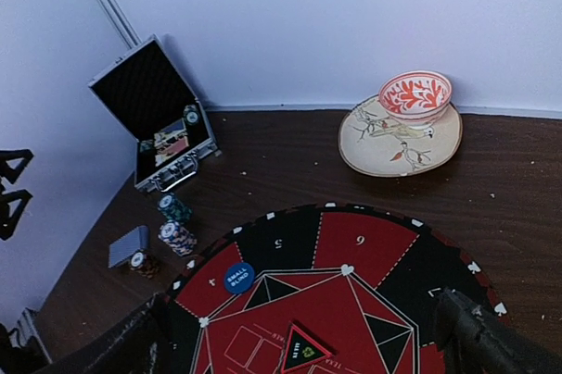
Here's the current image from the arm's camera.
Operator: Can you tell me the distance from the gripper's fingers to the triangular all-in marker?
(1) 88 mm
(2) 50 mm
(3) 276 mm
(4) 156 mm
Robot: (3)
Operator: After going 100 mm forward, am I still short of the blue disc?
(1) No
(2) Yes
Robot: (2)
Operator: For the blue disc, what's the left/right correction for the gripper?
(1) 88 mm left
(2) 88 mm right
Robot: (1)
